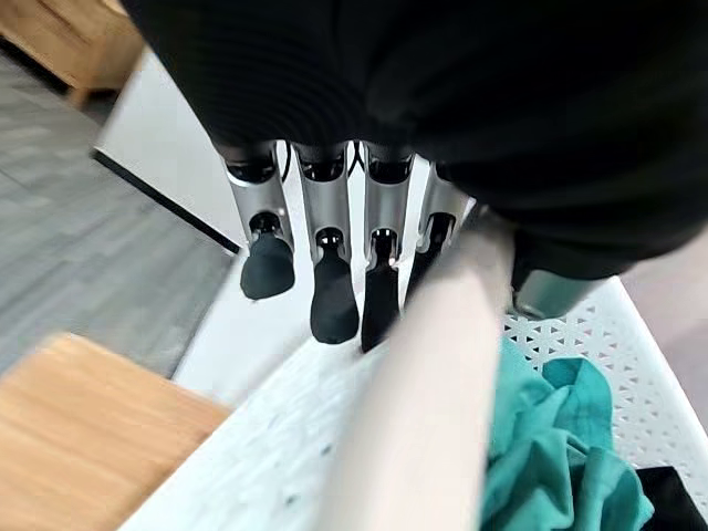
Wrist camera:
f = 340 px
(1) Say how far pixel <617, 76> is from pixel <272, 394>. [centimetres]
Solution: Roughly 17.3 centimetres
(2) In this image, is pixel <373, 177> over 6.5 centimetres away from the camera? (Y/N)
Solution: Y
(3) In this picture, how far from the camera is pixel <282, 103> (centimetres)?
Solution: Roughly 6.8 centimetres
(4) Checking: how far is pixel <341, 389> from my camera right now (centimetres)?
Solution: Roughly 9.6 centimetres
